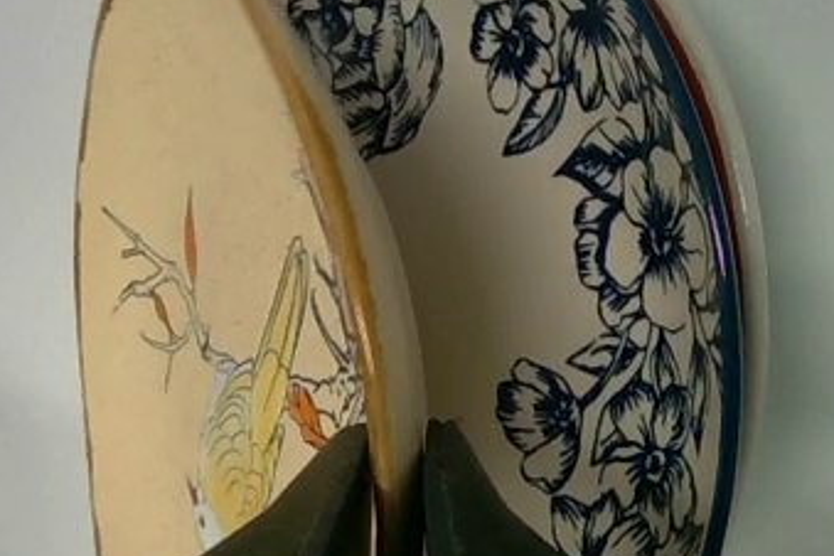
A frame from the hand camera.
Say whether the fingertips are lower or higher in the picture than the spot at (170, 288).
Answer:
Lower
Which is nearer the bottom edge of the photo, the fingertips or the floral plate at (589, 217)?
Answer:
The fingertips
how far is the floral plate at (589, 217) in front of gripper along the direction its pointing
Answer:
4.2cm
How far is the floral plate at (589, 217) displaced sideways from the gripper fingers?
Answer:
Right: 3.3cm
